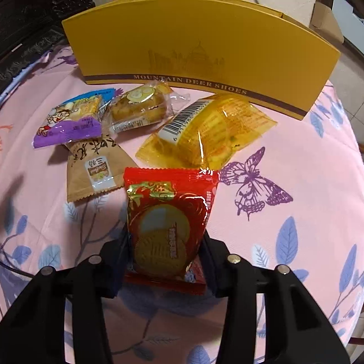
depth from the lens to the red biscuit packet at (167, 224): about 8.6 cm
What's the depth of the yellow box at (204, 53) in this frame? about 14.4 cm
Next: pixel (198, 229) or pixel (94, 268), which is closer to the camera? pixel (94, 268)
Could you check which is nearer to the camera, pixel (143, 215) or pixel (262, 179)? pixel (143, 215)
